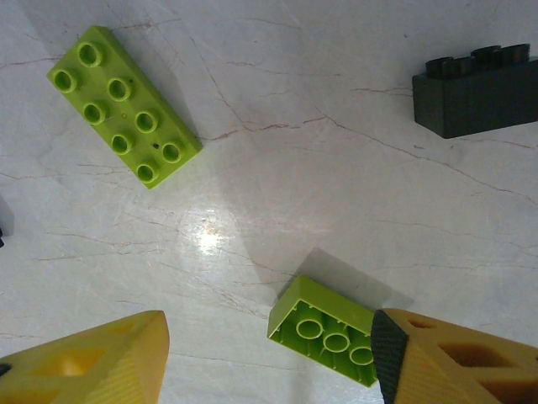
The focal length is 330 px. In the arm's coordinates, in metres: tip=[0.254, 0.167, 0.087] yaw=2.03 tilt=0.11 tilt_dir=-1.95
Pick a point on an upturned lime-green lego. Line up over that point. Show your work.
Upturned lime-green lego: pixel (324, 330)
Going straight down, the gripper lands at: (280, 217)
Gap right in the picture ~ 0.023 m
Gap up in the picture ~ -0.055 m
Picture right, in the arm's axes = (cos(yaw), sin(yaw)) = (cos(2.03), sin(2.03)) = (-0.443, 0.896)
Picture up, in the arm's axes = (-sin(yaw), cos(yaw)) = (-0.896, -0.443)
Move = gap right * picture right + gap up * picture up = 0.023 * (-0.443, 0.896) + (-0.055) * (-0.896, -0.443) = (0.039, 0.045) m
Target = tip + move = (0.254, 0.167) + (0.039, 0.045) = (0.293, 0.212) m
Length of the move = sqrt(0.039**2 + 0.045**2) = 0.060 m
Lined up already (within 0.02 m)? 0.060 >= 0.02, so no
